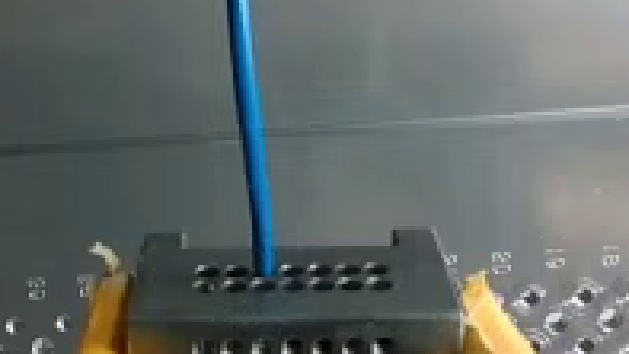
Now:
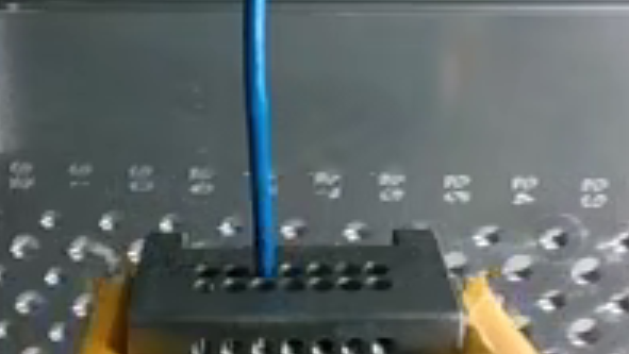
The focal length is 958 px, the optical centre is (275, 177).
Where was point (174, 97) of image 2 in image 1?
[8, 225]
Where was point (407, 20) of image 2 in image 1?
[185, 152]
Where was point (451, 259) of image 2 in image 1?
hidden
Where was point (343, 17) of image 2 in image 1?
[135, 153]
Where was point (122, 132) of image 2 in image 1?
out of view
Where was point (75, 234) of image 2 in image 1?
out of view
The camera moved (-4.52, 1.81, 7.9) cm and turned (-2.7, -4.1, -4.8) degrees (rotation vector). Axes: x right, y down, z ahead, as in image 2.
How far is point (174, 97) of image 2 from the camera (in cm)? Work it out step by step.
Match in image 1: (8, 225)
Lens distortion: small
Without the rotation = (8, 225) rotated by (2.7, 4.1, 4.8) degrees = (80, 160)
Disparity in x = 80 - 174 = -94 px
Pixels from centre = 80 - 275 = -195 px
Depth = (focal length × move right - pixels from centre × move ahead) / disparity = (958 × (-4.52) - (-195) × 7.9) / (-94) = (-4330.16 - (-1540.5)) / (-94) = -2789.66 / (-94) = 29.7 cm
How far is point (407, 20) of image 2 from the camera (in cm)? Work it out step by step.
Match in image 1: (185, 152)
Lens distortion: small
Without the rotation = (185, 152) rotated by (2.7, 4.1, 4.8) degrees = (258, 102)
Disparity in x = 258 - 407 = -149 px
Pixels from centre = 258 - 275 = -17 px
Depth = (focal length × move right - pixels from centre × move ahead) / disparity = (958 × (-4.52) - (-17) × 7.9) / (-149) = (-4330.16 - (-134.3)) / (-149) = -4195.86 / (-149) = 28.2 cm
